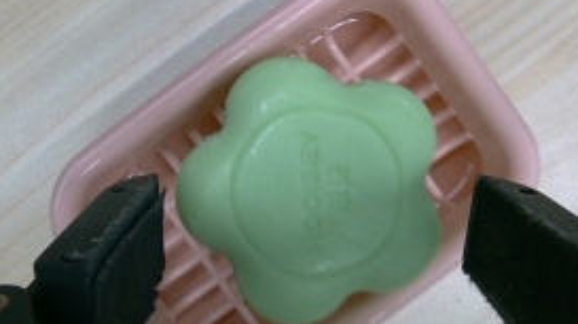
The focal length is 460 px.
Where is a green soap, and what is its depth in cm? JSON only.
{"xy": [303, 200], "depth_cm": 10.4}
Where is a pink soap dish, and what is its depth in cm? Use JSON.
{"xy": [367, 24], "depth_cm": 14.0}
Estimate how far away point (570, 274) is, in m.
0.070
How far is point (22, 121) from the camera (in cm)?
15.3
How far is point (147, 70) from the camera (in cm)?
15.2
